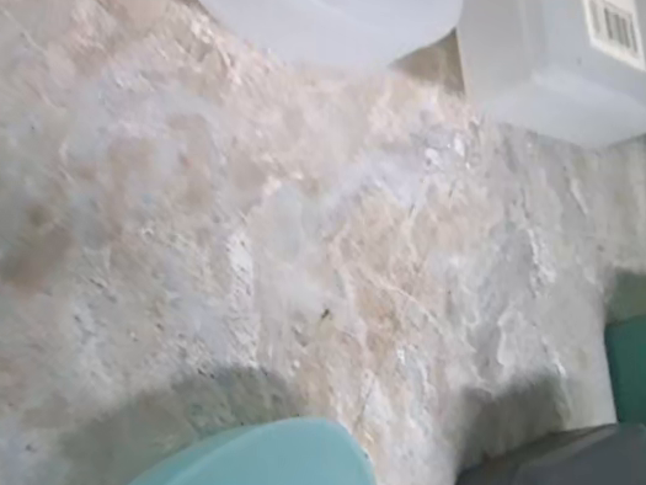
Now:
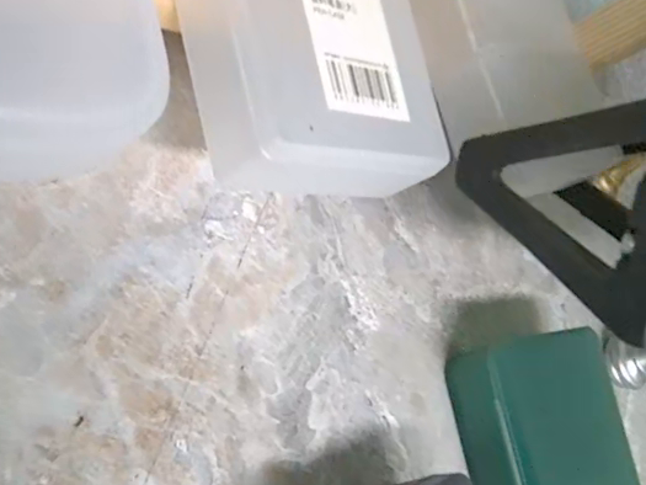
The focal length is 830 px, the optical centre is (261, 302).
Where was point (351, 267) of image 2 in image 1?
[536, 218]
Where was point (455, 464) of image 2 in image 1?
[613, 422]
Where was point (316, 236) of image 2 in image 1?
[510, 182]
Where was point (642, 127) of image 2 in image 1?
moved
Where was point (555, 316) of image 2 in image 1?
out of view
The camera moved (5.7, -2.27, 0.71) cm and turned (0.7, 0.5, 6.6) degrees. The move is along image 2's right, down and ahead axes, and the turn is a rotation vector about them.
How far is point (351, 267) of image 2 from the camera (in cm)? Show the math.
In image 1: (536, 218)
Lens distortion: small
With the camera's turn undone = (536, 218) rotated by (-0.7, -0.5, -6.6) degrees = (517, 198)
Parallax in x = 517 - 351 = 166 px
Pixels from centre = 517 - 261 = 256 px
Depth = (focal length * move right - pixels from centre * move ahead) / parallax = (830 * 5.7 - 256 * 0.71) / 166 = (4731 - 181.76) / 166 = 4549.24 / 166 = 27.4 cm
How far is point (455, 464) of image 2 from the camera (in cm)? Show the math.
In image 1: (613, 422)
Lens distortion: small, but non-square pixels can throw off triangulation
Estimated depth ~ 28.4 cm
